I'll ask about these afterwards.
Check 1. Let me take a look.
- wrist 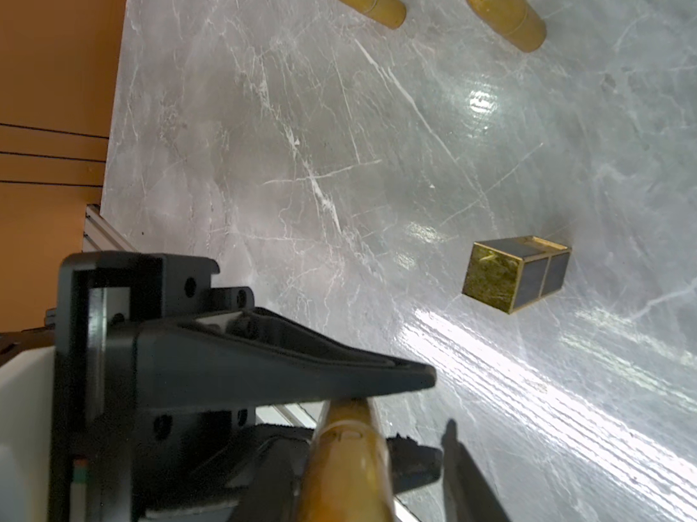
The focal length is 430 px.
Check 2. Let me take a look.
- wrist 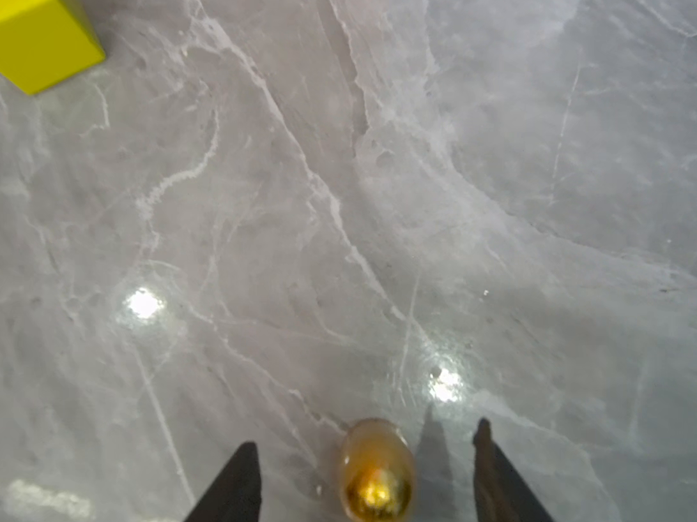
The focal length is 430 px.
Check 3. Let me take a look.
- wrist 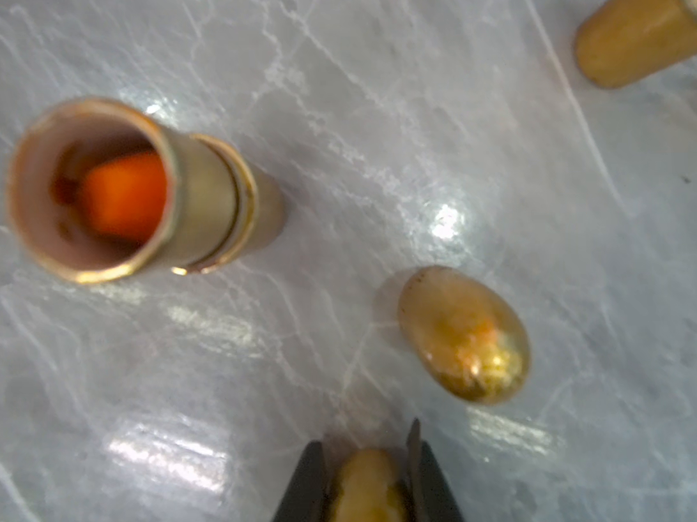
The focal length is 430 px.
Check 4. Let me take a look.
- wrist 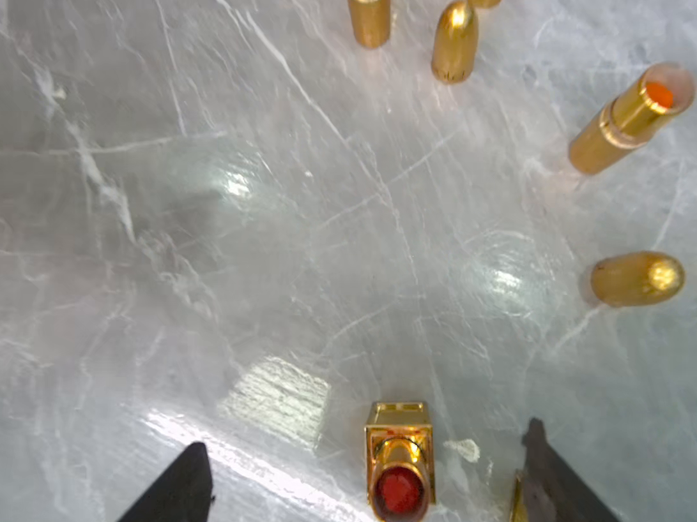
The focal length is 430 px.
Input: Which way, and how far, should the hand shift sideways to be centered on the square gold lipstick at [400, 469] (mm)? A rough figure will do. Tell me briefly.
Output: 8 mm right or so.
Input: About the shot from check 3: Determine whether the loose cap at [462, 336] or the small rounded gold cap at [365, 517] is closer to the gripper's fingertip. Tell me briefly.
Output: It's the small rounded gold cap.
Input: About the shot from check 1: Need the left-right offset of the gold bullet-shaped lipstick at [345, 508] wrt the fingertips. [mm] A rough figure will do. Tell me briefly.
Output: I'd say 5 mm left.
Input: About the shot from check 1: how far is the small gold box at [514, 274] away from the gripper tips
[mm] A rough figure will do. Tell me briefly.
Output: 103 mm, roughly.
